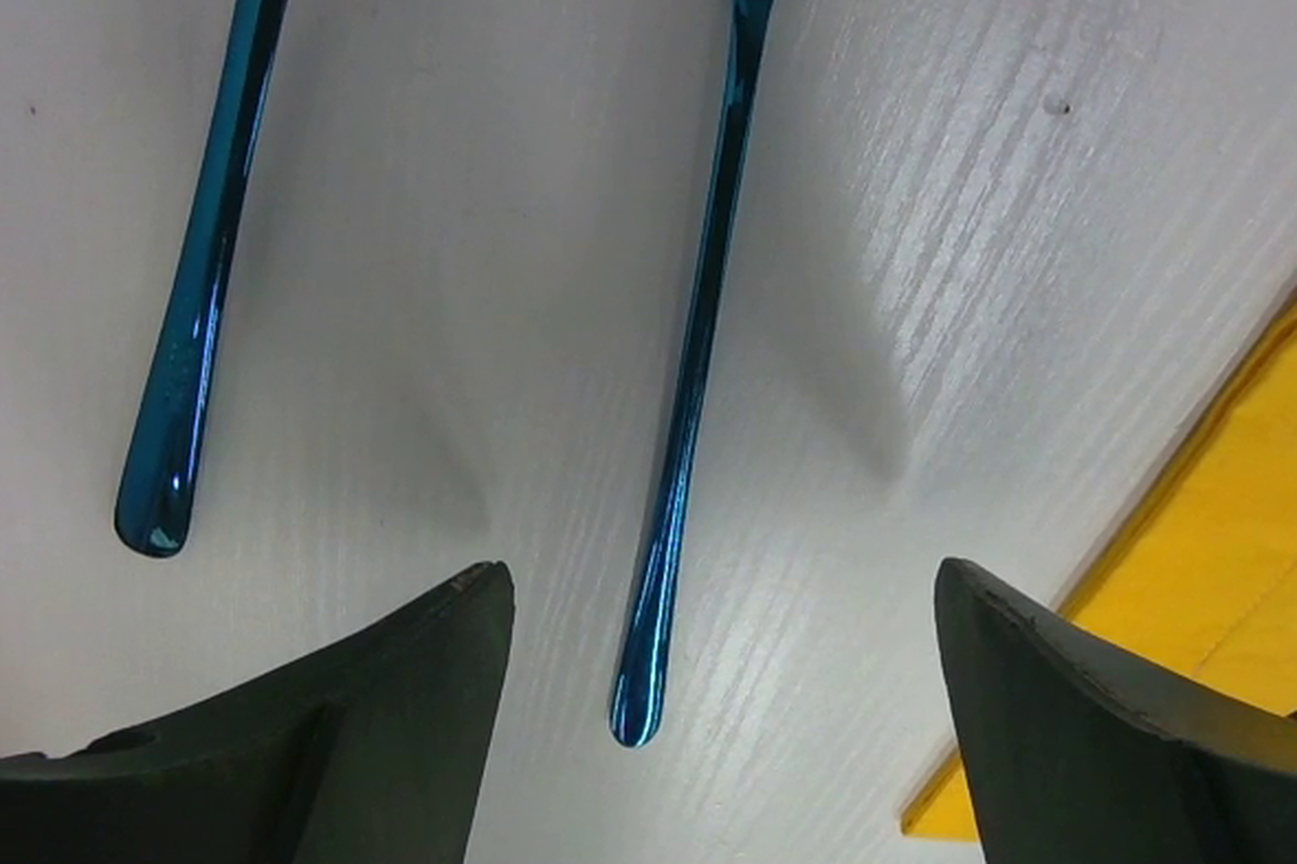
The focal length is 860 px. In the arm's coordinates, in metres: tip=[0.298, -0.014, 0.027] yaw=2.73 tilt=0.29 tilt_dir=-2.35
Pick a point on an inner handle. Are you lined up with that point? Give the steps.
Inner handle: at (700, 363)
Going straight down, the gripper lands at: (712, 529)
Offset right in the image ≈ -0.001 m
Offset up in the image ≈ 0.035 m
Image right, in the arm's axes = (cos(yaw), sin(yaw)) = (cos(2.73), sin(2.73)) = (-0.916, 0.400)
Image up, in the arm's axes = (-sin(yaw), cos(yaw)) = (-0.400, -0.916)
Move = offset right × image right + offset up × image up = -0.001 × (-0.916, 0.400) + 0.035 × (-0.400, -0.916) = (-0.013, -0.032) m
Target = tip + move = (0.298, -0.014) + (-0.013, -0.032) = (0.285, -0.046) m
Length of the move = √((-0.013)² + (-0.032)²) = 0.035 m
Lined up (within 0.02 m)? 0.035 ≥ 0.02, so no
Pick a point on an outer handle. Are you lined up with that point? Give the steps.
Outer handle: at (198, 319)
Going straight down, the gripper lands at: (712, 529)
Offset right in the image ≈ -0.077 m
Offset up in the image ≈ 0.047 m
Image right, in the arm's axes = (cos(yaw), sin(yaw)) = (cos(2.73), sin(2.73)) = (-0.916, 0.400)
Image up, in the arm's axes = (-sin(yaw), cos(yaw)) = (-0.400, -0.916)
Move = offset right × image right + offset up × image up = -0.077 × (-0.916, 0.400) + 0.047 × (-0.400, -0.916) = (0.052, -0.074) m
Target = tip + move = (0.298, -0.014) + (0.052, -0.074) = (0.350, -0.088) m
Length of the move = √(0.052² + (-0.074)²) = 0.090 m
Lined up (within 0.02 m)? 0.090 ≥ 0.02, so no
